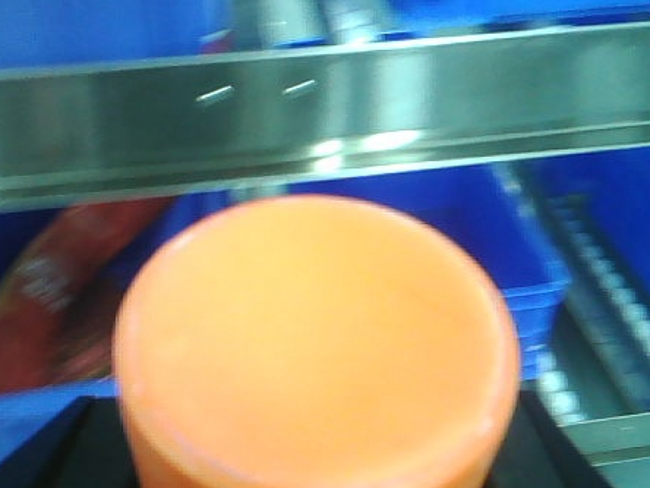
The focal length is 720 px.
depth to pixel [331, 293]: 10 centimetres
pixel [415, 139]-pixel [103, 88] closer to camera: pixel [103, 88]
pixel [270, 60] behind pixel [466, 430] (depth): 41 centimetres
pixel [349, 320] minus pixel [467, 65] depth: -43 centimetres
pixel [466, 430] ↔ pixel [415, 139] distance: 48 centimetres
